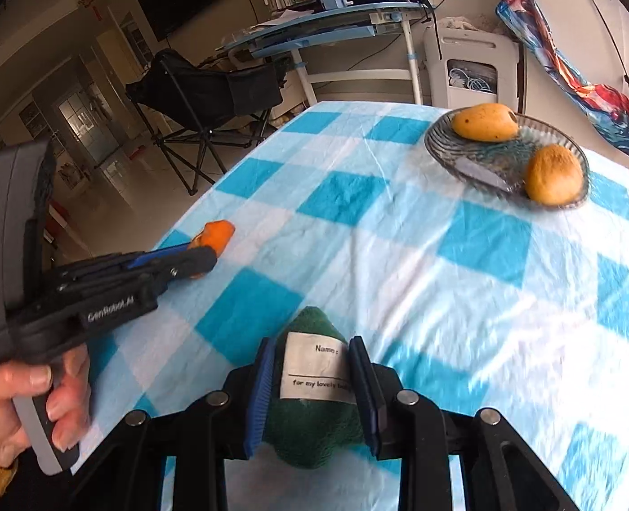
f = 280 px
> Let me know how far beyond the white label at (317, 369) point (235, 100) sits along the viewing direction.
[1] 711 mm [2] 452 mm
[1] 711 mm
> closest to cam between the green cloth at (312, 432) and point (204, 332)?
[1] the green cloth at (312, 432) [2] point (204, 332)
[1] the green cloth at (312, 432)
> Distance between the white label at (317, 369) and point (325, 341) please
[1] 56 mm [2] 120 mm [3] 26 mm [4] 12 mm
[4] 12 mm
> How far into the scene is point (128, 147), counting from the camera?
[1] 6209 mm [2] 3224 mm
[2] 3224 mm
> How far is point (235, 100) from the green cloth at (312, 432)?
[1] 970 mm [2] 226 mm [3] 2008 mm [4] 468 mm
[1] 970 mm
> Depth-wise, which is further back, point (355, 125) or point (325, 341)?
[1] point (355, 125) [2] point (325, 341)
[1] point (355, 125)
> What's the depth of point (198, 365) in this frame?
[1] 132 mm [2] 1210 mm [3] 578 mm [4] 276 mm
[1] 132 mm
